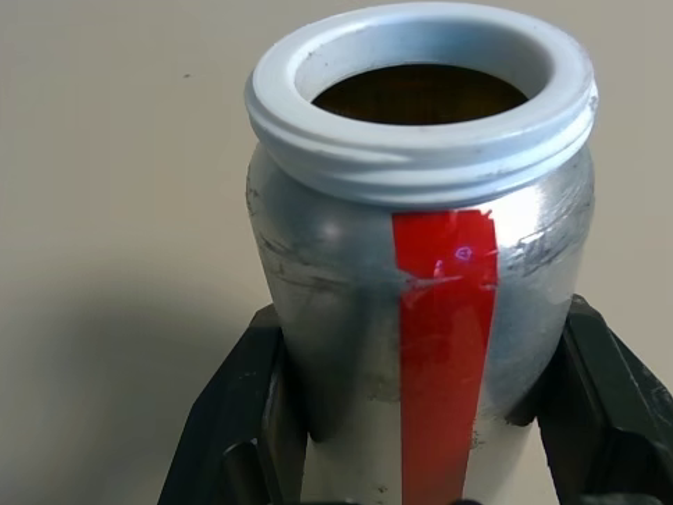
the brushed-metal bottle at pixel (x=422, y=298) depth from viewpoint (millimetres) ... 69
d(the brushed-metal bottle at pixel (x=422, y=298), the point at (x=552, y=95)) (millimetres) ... 30
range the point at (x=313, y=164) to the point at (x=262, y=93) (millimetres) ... 14
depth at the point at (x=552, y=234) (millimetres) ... 70
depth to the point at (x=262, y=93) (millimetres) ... 73
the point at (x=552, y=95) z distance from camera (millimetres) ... 67
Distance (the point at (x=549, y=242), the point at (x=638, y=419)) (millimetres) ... 29
